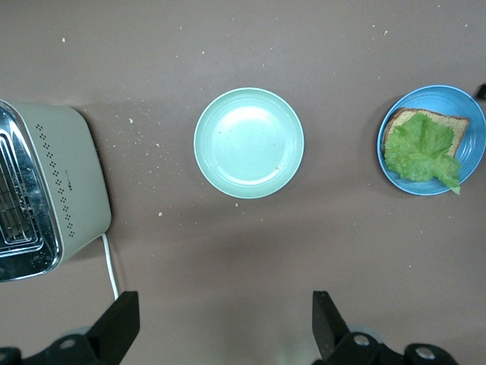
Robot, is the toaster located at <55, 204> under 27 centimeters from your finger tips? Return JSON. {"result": false}
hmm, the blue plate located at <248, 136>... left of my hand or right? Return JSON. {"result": "right"}
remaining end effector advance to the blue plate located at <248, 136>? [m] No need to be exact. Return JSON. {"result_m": 0.39}
